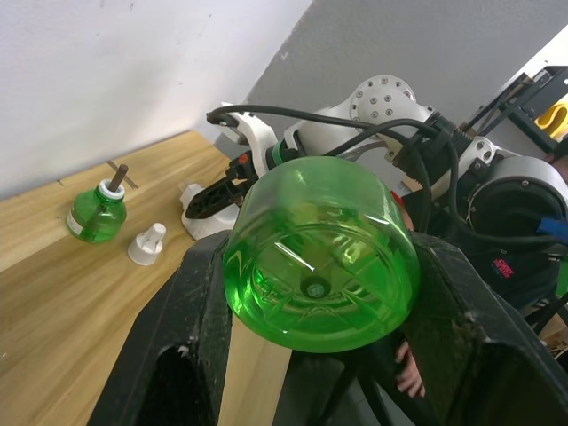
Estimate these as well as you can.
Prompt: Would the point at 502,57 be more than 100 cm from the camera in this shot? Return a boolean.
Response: False

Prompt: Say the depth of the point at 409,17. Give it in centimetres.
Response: Looks like 62.0 cm.

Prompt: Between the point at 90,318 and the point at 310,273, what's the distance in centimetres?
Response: Roughly 24.4 cm.

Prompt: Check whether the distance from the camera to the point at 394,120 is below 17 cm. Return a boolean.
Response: False

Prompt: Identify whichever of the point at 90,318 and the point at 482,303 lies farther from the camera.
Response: the point at 90,318

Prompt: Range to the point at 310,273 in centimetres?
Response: 8.1 cm or so.

